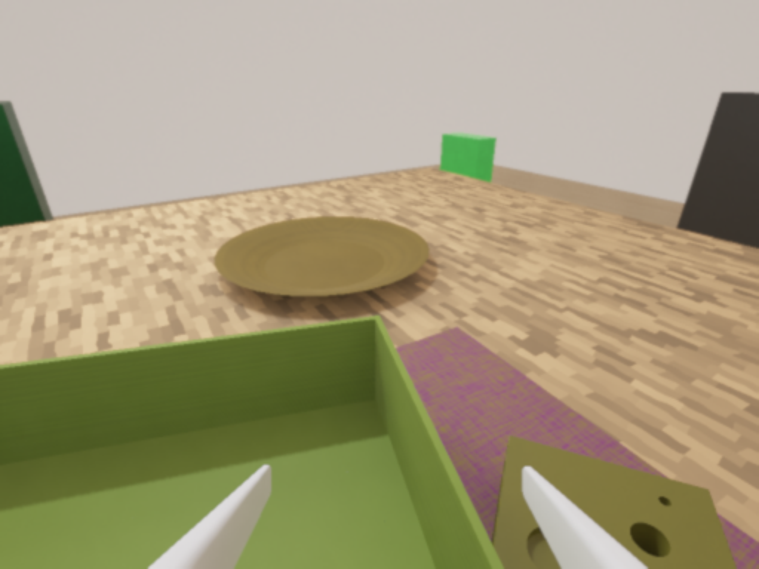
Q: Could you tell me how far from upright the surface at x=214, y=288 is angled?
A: about 90°
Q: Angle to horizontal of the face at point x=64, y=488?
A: about 0°
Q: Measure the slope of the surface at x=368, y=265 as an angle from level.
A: about 0°
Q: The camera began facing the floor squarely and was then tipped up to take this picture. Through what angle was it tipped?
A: about 64°
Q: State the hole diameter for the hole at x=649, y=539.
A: about 0.014m
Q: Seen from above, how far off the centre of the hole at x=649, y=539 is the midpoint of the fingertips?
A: about 0.103m
